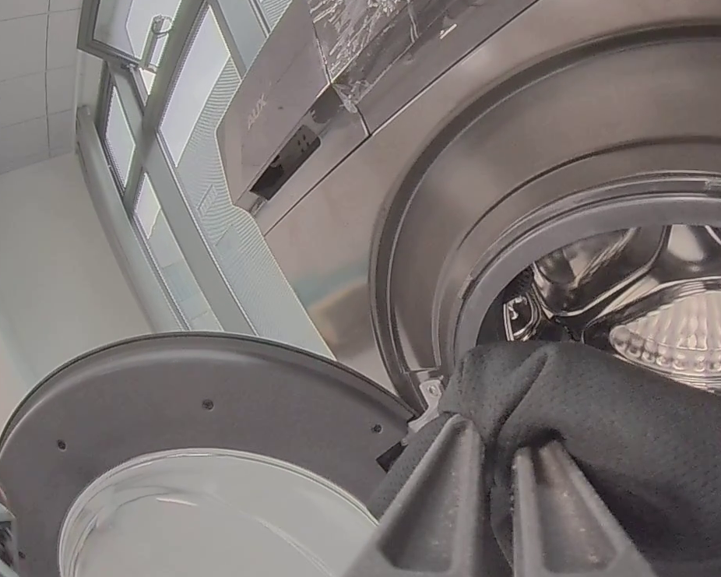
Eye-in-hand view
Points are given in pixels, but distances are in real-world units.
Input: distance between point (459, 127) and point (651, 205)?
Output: 10.8 cm.
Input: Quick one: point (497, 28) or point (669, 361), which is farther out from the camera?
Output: Point (669, 361).
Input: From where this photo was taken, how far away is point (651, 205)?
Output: 14.5 cm.
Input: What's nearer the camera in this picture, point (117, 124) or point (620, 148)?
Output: Point (620, 148).
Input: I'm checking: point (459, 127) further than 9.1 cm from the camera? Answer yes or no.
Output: Yes.
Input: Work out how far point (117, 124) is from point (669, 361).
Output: 366.5 cm.
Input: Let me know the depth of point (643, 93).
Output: 12.8 cm.
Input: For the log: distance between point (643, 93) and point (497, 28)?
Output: 7.4 cm.
